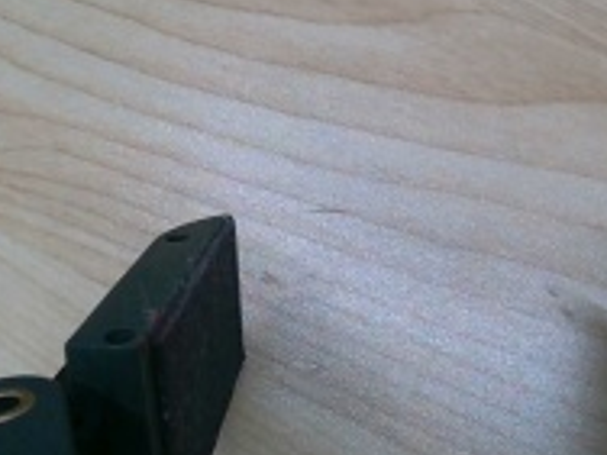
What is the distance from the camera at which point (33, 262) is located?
4.67 inches

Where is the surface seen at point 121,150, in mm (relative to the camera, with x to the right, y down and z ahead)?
(-32, -14, 129)

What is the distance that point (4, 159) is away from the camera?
13.0 cm

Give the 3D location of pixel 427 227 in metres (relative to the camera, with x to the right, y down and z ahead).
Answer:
(0.021, 0.000, 0.115)

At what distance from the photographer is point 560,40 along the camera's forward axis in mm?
134

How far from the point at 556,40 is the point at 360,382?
0.08 metres

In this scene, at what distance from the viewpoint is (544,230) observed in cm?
11.3

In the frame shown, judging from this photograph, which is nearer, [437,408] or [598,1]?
[437,408]

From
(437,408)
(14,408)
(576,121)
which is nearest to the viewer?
(14,408)

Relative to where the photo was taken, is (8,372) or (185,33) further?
(185,33)

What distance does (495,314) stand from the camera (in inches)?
4.17

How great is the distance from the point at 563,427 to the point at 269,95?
78 mm

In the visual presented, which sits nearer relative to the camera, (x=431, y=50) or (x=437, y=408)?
(x=437, y=408)

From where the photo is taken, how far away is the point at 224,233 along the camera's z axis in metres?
0.09

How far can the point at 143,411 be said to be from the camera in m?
0.07

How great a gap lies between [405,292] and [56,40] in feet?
0.29

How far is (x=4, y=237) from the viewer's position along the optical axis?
0.399 feet

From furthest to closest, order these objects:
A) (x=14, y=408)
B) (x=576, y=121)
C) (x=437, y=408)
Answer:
(x=576, y=121) → (x=437, y=408) → (x=14, y=408)

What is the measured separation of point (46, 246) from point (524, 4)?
0.336ft

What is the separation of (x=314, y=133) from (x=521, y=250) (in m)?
0.04

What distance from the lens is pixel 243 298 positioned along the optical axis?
112 millimetres

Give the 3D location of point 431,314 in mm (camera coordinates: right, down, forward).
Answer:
(20, 14, 107)
